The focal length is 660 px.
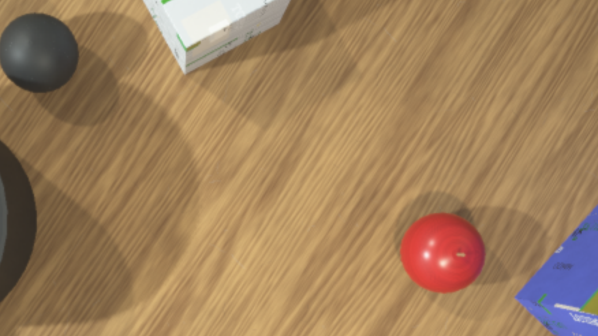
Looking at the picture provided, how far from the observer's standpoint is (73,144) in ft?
1.863

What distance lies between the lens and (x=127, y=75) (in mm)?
582

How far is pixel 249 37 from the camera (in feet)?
1.960

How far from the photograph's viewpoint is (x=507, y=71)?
64.9 centimetres

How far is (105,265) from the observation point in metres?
0.564

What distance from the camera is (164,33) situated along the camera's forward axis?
1.882 feet
